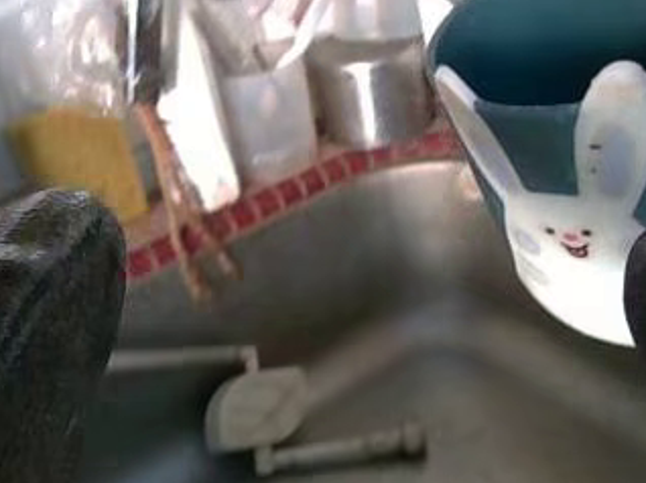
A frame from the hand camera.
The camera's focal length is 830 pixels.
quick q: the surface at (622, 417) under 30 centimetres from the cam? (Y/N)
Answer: N.
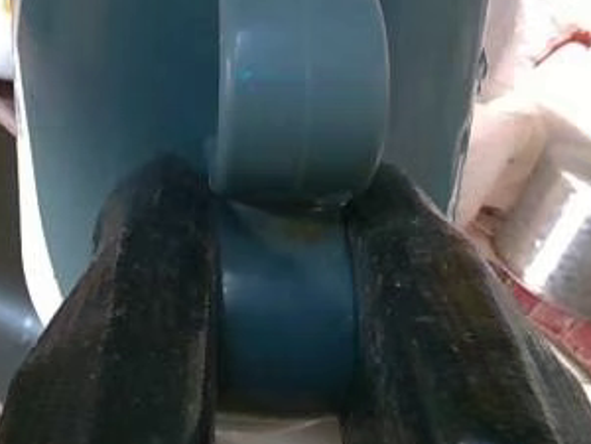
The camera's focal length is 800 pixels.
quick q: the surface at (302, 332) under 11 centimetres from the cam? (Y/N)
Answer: Y.
